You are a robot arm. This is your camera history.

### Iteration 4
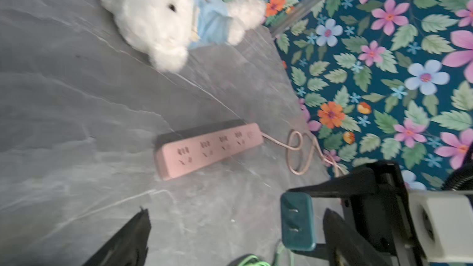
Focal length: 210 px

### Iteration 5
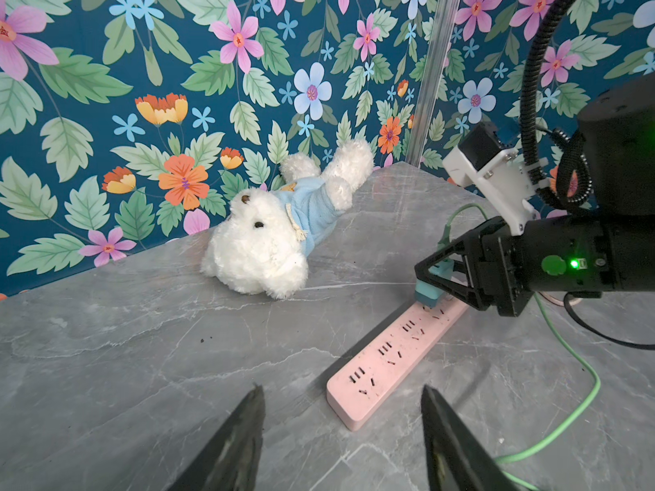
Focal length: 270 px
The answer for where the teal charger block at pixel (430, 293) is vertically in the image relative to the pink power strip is up.
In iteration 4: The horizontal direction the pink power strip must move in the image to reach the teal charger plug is right.
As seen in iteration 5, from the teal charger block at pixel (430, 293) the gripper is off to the left.
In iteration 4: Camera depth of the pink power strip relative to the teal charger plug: farther.
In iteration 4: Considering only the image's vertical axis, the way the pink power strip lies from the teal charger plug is up.
